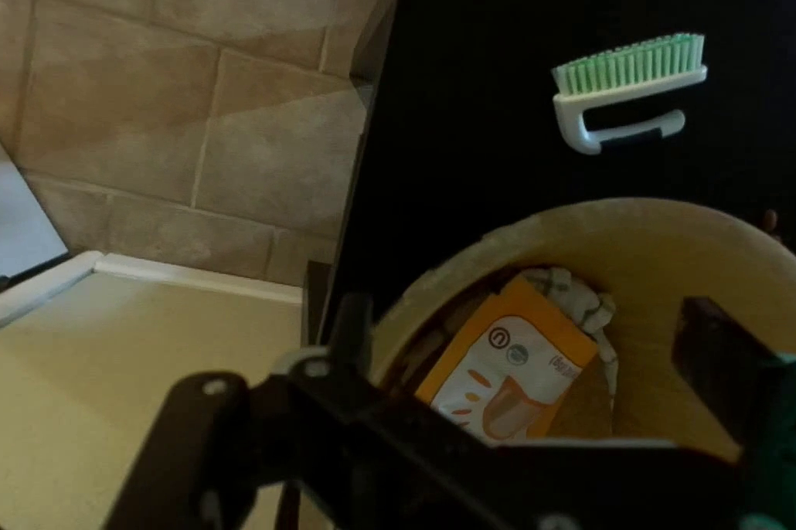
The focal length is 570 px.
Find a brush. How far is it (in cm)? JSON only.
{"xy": [631, 90], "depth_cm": 39.1}
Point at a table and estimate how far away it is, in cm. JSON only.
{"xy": [474, 159], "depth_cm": 40.2}
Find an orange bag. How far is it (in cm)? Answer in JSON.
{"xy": [510, 368], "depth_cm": 30.2}
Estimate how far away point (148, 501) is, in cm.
8.0
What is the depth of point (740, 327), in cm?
13.7
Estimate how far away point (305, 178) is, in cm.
110.5
